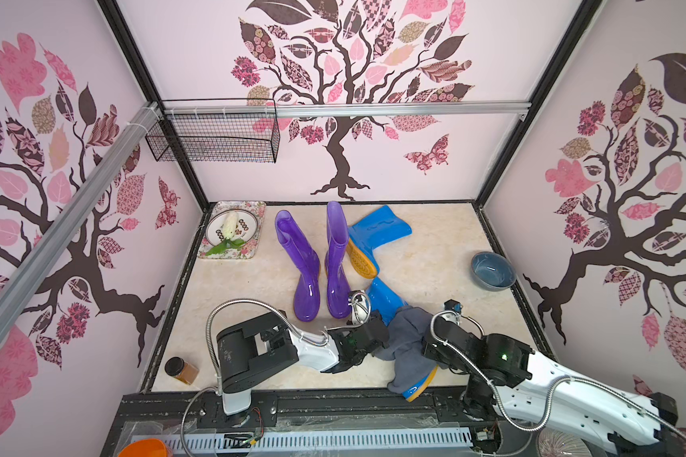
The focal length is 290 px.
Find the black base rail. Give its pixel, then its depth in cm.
(367, 412), 76.1 cm
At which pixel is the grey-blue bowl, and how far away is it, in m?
(491, 271), 1.008 m
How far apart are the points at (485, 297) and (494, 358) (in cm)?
49.1
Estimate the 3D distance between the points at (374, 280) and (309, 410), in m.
0.398
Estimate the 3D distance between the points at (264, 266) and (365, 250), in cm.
36.2
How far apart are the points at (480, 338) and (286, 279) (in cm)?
61.7
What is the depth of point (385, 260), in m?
1.059
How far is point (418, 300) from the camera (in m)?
0.954
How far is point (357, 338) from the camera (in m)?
0.670
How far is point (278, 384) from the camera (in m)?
0.793
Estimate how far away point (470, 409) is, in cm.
65.5
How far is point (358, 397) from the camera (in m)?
0.777
